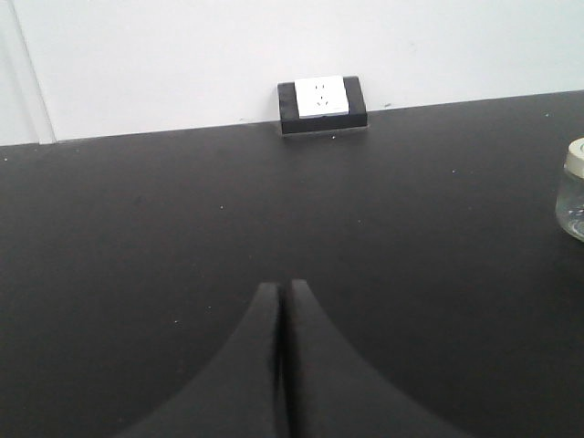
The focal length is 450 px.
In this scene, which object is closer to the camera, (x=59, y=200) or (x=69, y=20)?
(x=59, y=200)

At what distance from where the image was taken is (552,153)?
0.59 meters

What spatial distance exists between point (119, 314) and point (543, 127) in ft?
2.12

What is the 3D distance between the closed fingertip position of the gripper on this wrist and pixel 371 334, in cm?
22.9

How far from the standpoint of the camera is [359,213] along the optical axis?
1.616 ft

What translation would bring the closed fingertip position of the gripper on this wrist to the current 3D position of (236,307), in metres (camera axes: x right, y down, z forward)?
(-0.036, 0.058, 0.246)

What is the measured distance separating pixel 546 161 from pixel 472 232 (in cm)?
21.5

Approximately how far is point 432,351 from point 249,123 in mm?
614

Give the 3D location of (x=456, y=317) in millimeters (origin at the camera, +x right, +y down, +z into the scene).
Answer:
(131, 88, 338)

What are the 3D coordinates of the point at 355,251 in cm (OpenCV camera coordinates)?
(7.0, 5.0, 42.6)

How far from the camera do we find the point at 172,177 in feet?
2.07

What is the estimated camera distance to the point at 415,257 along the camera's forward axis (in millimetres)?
410

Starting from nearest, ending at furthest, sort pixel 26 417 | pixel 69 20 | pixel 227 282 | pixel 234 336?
pixel 234 336, pixel 26 417, pixel 227 282, pixel 69 20

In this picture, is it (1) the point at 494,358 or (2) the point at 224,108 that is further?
(2) the point at 224,108

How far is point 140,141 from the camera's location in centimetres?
78.8

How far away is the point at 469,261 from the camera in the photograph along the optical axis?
15.64 inches

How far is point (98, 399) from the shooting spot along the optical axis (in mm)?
293

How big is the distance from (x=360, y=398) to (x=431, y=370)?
0.26 m

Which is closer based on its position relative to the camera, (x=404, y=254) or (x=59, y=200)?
(x=404, y=254)

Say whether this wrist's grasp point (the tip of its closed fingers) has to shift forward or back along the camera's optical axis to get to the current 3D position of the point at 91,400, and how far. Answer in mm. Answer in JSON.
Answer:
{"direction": "forward", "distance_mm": 172}

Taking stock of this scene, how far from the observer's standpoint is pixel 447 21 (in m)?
0.78

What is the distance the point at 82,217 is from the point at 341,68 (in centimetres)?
51.5

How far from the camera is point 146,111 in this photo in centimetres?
83.0

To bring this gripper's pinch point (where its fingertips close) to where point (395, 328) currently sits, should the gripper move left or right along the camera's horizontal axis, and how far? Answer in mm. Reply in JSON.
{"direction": "right", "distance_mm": 84}

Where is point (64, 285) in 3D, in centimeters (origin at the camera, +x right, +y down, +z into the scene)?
(-19.6, 7.8, 41.0)

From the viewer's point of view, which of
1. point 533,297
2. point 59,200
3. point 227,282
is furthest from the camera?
point 59,200

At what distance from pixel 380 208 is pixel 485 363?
227 mm
